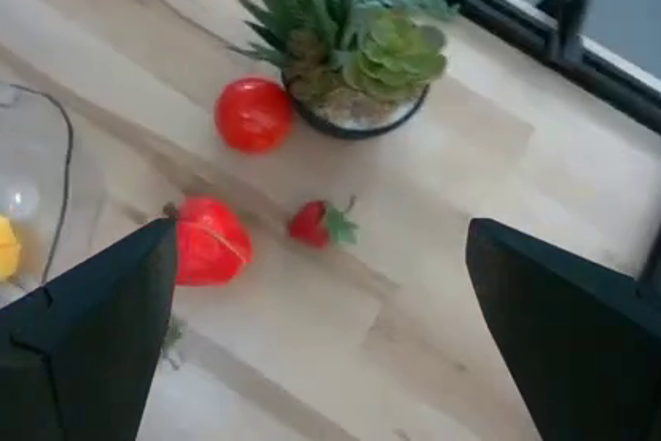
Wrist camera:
Once the image is turned upside down by a half-turn rotation, is the red fruit at (252, 105) on the right or left of the potted plant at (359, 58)? Right
After swapping the positions of the red fruit at (252, 105) and the potted plant in an editor, which side of the red fruit at (252, 105) is the potted plant on, left or right? Left
Treated as a south-up map, would the small red strawberry at (319, 225) lie to the south of the potted plant? No
